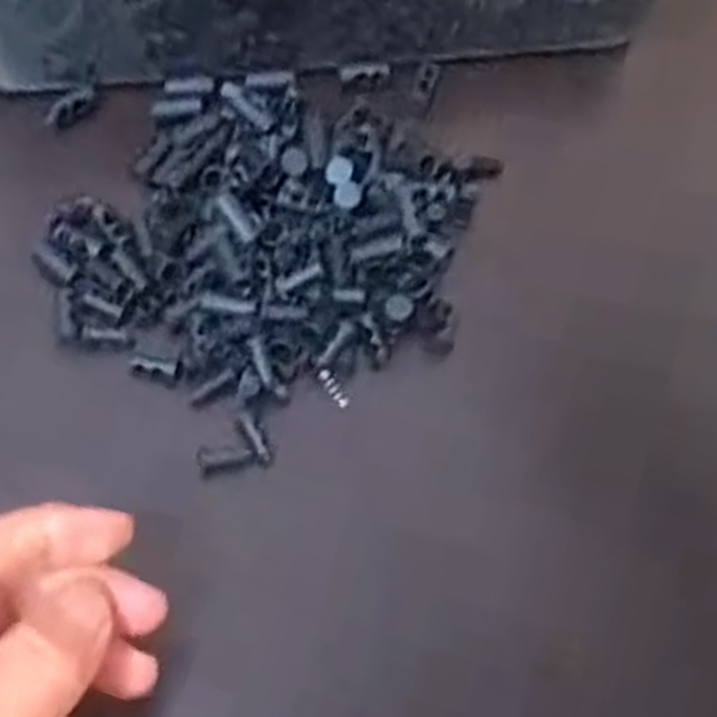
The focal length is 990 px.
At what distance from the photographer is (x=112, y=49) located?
0.358 meters

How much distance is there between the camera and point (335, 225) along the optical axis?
1.081 feet

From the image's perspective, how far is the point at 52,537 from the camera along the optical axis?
0.759 ft

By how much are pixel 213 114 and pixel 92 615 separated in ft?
0.649

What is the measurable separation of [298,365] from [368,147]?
8.6 cm

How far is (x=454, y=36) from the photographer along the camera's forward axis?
38.0 cm

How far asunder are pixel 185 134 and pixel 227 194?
0.045m

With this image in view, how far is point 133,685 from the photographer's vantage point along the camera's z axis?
0.250m

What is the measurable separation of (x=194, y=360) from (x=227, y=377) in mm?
12

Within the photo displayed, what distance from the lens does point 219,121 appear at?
0.360 meters

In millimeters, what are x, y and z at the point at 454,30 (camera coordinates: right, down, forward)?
(32, -117, 379)

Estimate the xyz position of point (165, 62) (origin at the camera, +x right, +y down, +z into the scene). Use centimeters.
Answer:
(-7.2, -10.7, 36.7)

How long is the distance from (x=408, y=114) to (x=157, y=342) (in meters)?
0.127

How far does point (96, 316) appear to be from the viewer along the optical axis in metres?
0.327

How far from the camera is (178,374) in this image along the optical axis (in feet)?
1.050

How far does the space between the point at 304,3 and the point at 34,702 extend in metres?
0.268

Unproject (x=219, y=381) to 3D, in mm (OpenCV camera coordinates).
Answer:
(-46, 8, 318)

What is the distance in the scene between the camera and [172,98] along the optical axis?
366 millimetres
